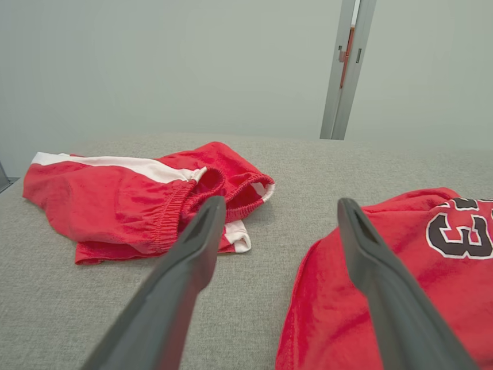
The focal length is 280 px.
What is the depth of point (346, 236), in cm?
9.3
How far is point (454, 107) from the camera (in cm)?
81.0
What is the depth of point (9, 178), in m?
0.852
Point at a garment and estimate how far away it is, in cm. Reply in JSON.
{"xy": [120, 202], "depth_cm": 25.5}
